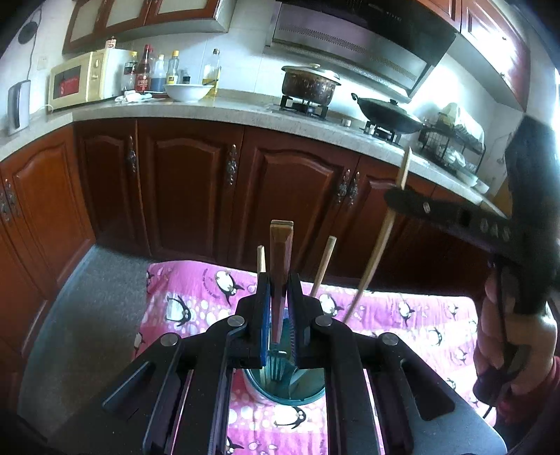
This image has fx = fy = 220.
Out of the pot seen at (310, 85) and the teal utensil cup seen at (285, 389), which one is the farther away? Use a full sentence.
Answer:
Between the teal utensil cup seen at (285, 389) and the pot seen at (310, 85), the one that lies farther from the camera is the pot.
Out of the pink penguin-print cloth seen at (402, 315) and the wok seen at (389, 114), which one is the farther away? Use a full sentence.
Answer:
Between the wok seen at (389, 114) and the pink penguin-print cloth seen at (402, 315), the one that lies farther from the camera is the wok.
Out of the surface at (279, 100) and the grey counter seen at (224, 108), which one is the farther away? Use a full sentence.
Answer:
Between the grey counter seen at (224, 108) and the surface at (279, 100), the one that lies farther from the camera is the surface at (279, 100).
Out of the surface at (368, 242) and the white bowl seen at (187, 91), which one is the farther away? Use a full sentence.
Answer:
Between the white bowl seen at (187, 91) and the surface at (368, 242), the one that lies farther from the camera is the surface at (368, 242).
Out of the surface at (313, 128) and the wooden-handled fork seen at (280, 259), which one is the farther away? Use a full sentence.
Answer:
Between the wooden-handled fork seen at (280, 259) and the surface at (313, 128), the one that lies farther from the camera is the surface at (313, 128).
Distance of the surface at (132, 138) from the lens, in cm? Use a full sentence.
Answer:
Along the camera's viewing axis, the surface at (132, 138) is 59.7 cm out.
